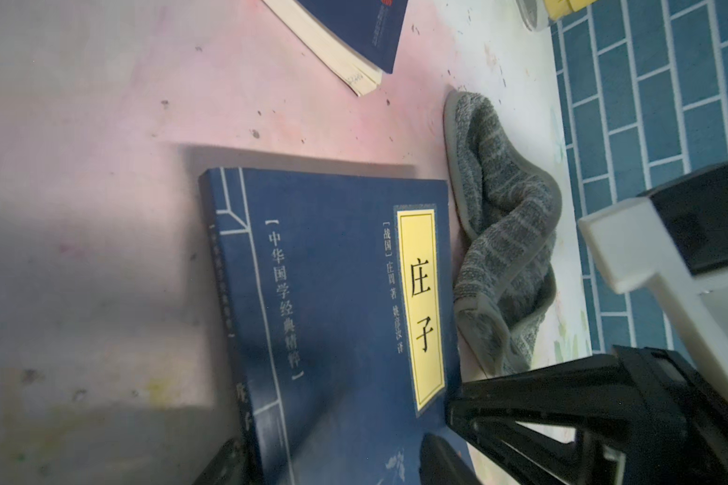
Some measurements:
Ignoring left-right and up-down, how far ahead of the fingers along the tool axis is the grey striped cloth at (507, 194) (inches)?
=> Approximately 6.1in.
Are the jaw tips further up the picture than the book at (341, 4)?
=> No.
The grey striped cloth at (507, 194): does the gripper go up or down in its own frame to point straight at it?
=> It's up.
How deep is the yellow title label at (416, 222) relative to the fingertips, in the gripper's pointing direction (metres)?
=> Approx. 0.081m.
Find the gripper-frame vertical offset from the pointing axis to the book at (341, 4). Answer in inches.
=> It's 4.7in up in the gripper's frame.
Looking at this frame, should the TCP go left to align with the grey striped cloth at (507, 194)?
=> no
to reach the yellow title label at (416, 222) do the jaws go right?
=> yes
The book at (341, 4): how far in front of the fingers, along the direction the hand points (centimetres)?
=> Something like 10.4cm.
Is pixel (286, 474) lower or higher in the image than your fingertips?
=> In the image, pixel (286, 474) appears lower than the fingertips.
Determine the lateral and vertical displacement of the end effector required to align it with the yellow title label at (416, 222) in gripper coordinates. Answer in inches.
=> Shift 1.5in right and 1.4in up.
